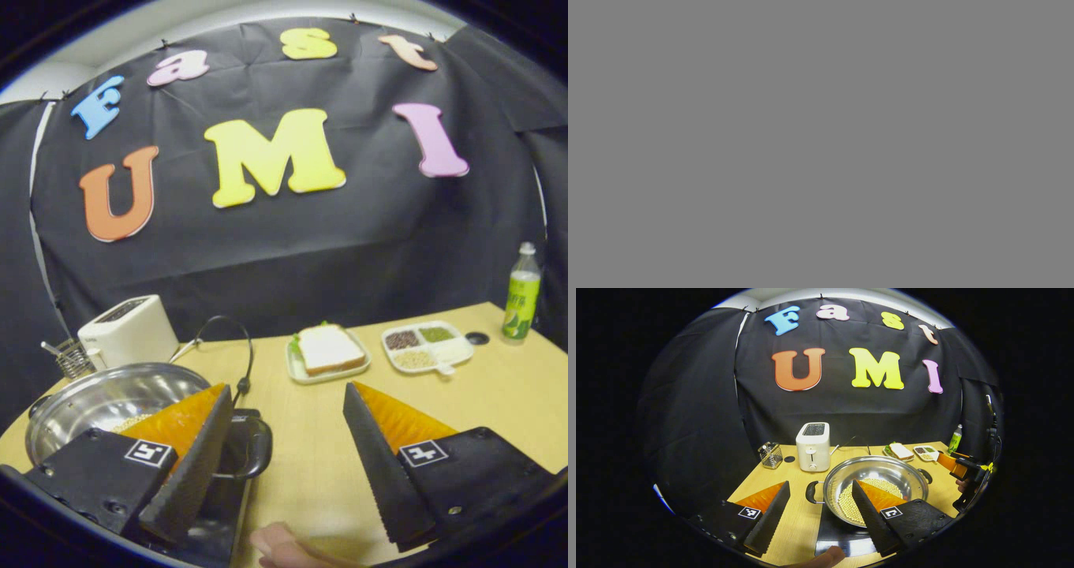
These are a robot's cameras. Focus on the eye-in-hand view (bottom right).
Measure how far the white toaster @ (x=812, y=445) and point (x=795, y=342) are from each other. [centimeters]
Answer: 69.0 cm
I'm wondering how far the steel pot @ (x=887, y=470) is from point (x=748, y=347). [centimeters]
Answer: 106.7 cm
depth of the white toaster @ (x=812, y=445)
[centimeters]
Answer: 41.8 cm
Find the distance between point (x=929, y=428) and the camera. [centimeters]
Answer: 67.8 cm
